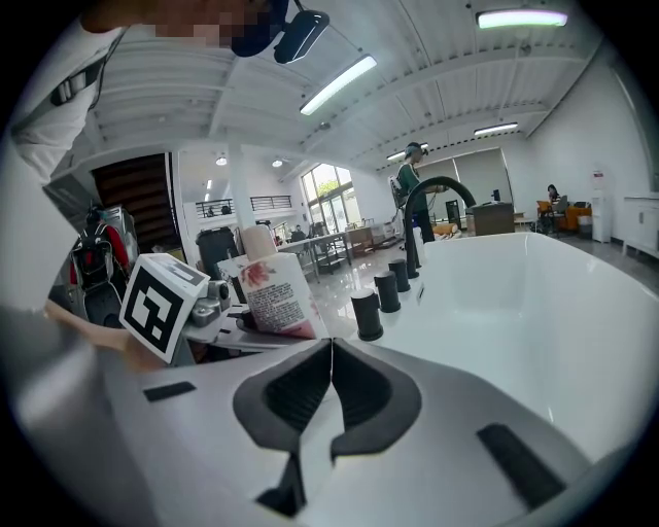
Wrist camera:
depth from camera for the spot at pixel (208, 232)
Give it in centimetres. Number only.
206.3
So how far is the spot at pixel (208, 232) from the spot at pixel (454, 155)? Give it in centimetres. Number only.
721.3
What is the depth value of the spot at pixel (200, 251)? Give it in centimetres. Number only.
203.2
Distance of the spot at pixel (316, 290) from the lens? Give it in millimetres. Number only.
2563
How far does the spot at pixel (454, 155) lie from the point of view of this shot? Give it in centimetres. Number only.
390.0
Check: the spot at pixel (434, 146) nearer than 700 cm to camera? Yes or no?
Yes.
